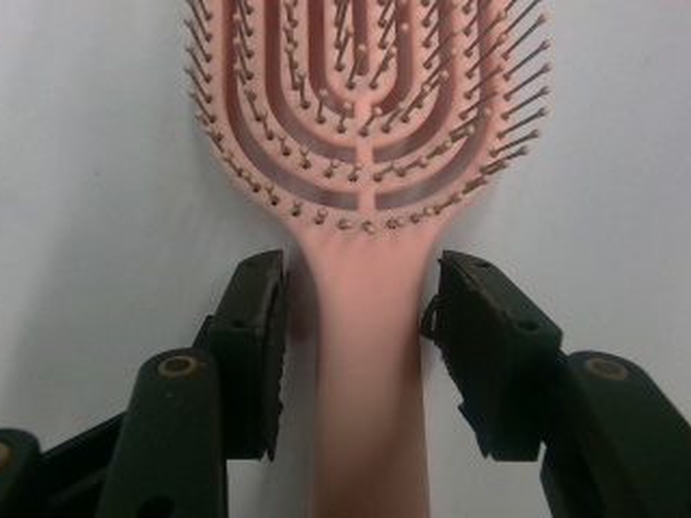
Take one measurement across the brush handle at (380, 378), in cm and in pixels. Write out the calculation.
True size ~ 1.8 cm
Edges: (318, 378), (419, 378)
Size in the image = 419 - 318 = 101 px
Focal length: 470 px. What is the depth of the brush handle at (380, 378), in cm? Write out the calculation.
Distance = focal length * true size / size in the image = 470 * 1.8 / 101 = 8.4 cm
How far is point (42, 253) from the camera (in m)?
0.12
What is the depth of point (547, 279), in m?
0.12
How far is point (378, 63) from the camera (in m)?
0.09
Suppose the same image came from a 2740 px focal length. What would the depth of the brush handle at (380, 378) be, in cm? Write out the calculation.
Distance = focal length * true size / size in the image = 2740 * 1.8 / 101 = 48.8 cm
